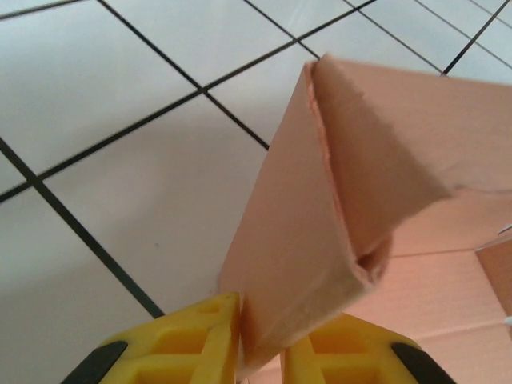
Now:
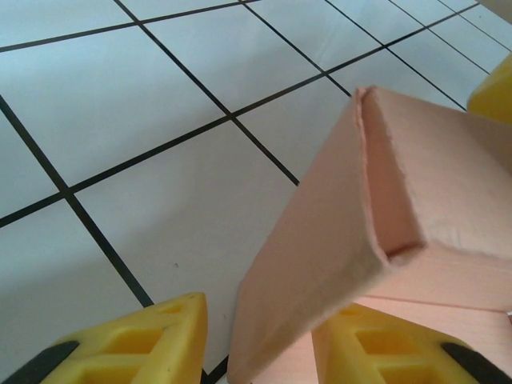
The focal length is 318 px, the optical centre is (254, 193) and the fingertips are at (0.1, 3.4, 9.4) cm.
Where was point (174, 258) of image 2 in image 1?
[158, 246]
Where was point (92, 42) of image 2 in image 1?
[49, 19]
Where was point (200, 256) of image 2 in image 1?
[184, 241]
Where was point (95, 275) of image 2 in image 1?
[84, 269]
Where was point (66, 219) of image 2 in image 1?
[39, 211]
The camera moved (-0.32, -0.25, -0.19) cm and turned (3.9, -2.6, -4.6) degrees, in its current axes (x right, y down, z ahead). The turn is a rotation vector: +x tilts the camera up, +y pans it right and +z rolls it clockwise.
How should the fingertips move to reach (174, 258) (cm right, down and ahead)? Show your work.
Match in image 1: (158, 246)
Lens distortion: small
With the camera's turn undone = (158, 246) rotated by (-3.9, 2.6, 4.6) degrees = (168, 260)
Disparity in x = 168 - 174 = -6 px, too small to triangulate
Depth ≈ 13.8 cm
Right of the camera = (x - centre x) * depth / focal length = (174 - 254) * 13.8 / 318 = -3.5 cm
Down from the camera = (y - centre y) * depth / focal length = (258 - 193) * 13.8 / 318 = 2.8 cm
From the fingertips = (right, down, depth) - fingertips = (-3.5, 2.8, 13.8) - (0.1, 3.4, 9.4) = (-3.6, -0.6, 4.4) cm
Is that point where the fingertips would close? no
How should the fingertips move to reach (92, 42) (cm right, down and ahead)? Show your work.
Match in image 1: (49, 19)
Lens distortion: small
With the camera's turn undone = (49, 19) rotated by (-3.9, 2.6, 4.6) degrees = (88, 36)
Disparity in y = 36 - 42 = -6 px, too small to triangulate
Depth ≈ 19.5 cm
Right of the camera ≈ -10.1 cm
Down from the camera ≈ -9.4 cm
From the fingertips = (right, down, depth) - fingertips = (-10.1, -9.4, 19.5) - (0.1, 3.4, 9.4) = (-10.2, -12.8, 10.1) cm
Is that point where the fingertips would close? no
